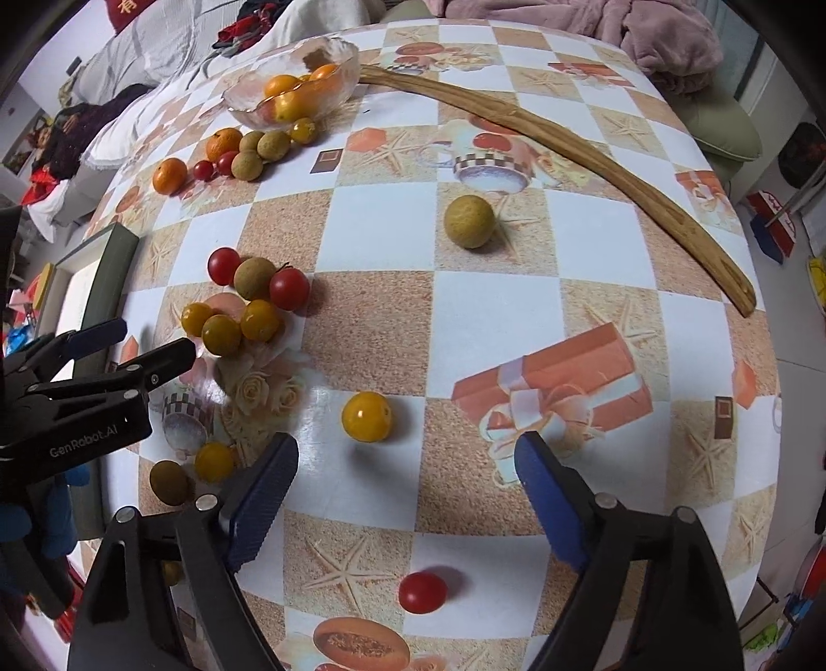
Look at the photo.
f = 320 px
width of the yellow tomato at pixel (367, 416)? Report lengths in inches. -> 0.9 in
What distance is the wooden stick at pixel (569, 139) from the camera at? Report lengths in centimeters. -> 16.0 cm
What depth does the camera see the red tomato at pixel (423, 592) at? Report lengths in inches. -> 4.2 in
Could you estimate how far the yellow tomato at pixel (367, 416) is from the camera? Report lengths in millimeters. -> 127 mm
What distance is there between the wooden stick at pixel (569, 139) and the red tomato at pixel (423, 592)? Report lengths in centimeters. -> 27.4 cm
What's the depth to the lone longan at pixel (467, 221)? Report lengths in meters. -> 0.139 m
